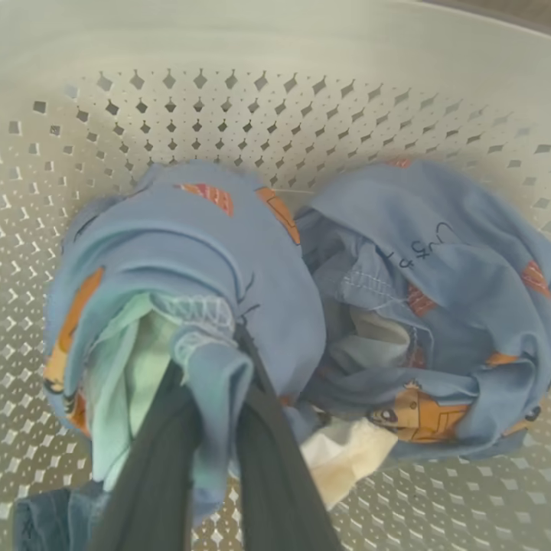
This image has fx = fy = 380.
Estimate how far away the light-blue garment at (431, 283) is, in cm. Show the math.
Actual size ≈ 13.7 cm
Edge pixels: (429, 162), (434, 457)
Size in the image = √((434 − 429)² + (457 − 162)²) = 295 px
Distance from the camera = focal length × actual size ÷ size in the image = 380 × 13.7 ÷ 295 = 17.6 cm
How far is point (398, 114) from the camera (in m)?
0.158
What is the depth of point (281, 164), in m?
0.193
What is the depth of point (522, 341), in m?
0.148
